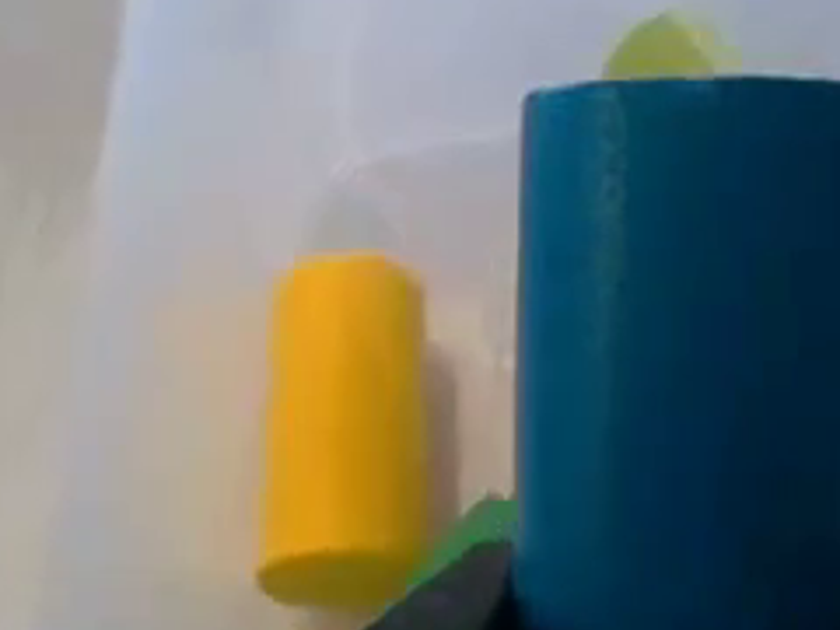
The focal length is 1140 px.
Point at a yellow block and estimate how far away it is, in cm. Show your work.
Location: (344, 481)
Opposite edges: (338, 607), (359, 254)
Apparent span = √((359 - 338)² + (607 - 254)²) = 354 px
Actual span ≈ 6.5 cm
Distance from the camera = focal length · actual span / apparent span = 1140 · 6.5 / 354 = 20.9 cm
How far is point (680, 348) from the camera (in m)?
0.08
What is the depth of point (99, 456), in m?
0.23
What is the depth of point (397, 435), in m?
0.20
